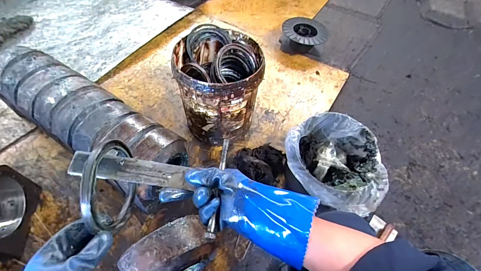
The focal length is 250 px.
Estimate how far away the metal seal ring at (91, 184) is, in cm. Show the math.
Opposite edges: (109, 141), (109, 231)
True span ~ 15.4 cm
Span in pixels = 231 - 141 = 90 px
Distance = focal length * true span / span in pixels = 250 * 15.4 / 90 = 42.8 cm
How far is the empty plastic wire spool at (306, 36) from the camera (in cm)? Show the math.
Opposite edges: (280, 37), (328, 37)
True span ~ 27.7 cm
Span in pixels = 328 - 280 = 48 px
Distance = focal length * true span / span in pixels = 250 * 27.7 / 48 = 144.3 cm
